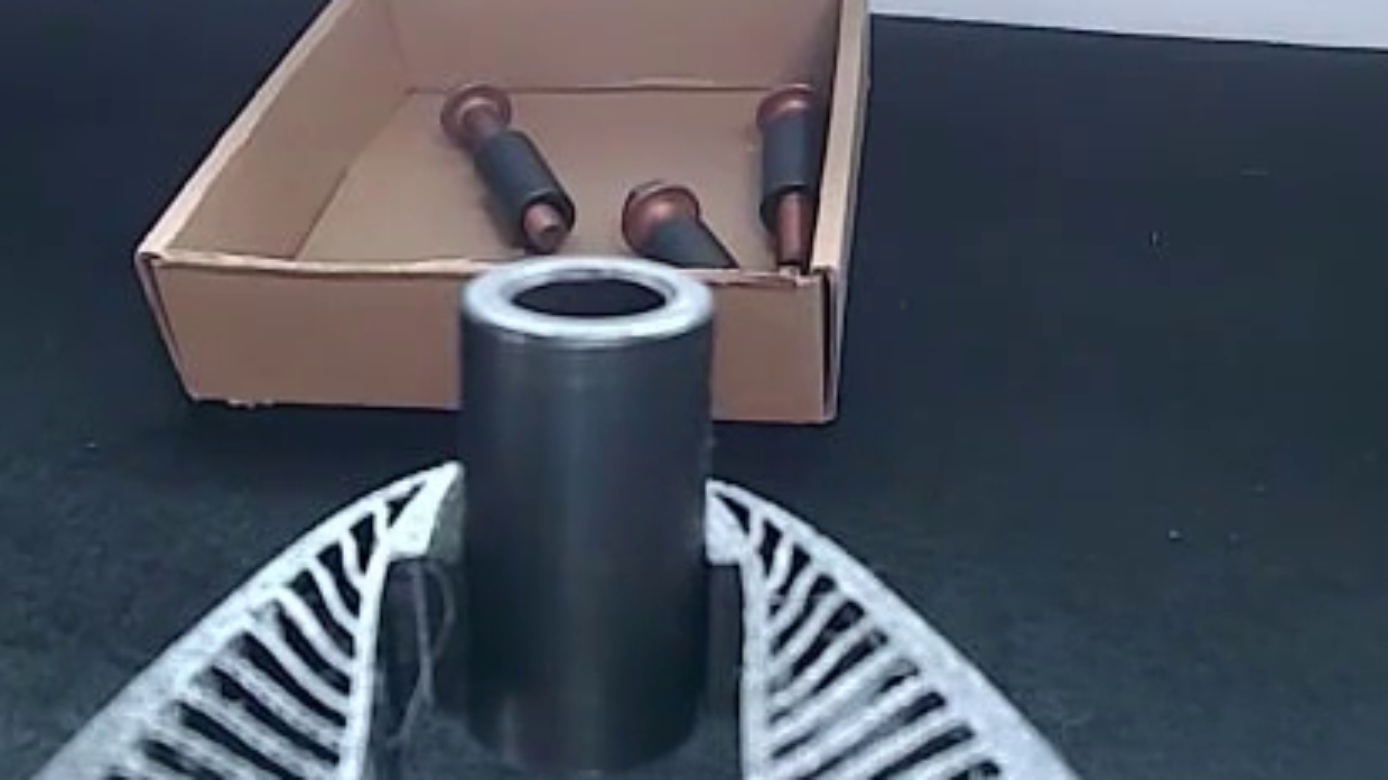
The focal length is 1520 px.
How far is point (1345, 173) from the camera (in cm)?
41.4
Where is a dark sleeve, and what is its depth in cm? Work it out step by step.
Location: (586, 489)
Endpoints: (567, 775), (594, 261)
Size in the image = √((594 - 567)² + (775 - 261)²) = 515 px
Physical size ≈ 4.1 cm
Distance from the camera = focal length × physical size / size in the image = 1520 × 4.1 / 515 = 12.1 cm
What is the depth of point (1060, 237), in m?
0.402
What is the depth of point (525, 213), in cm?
41.3
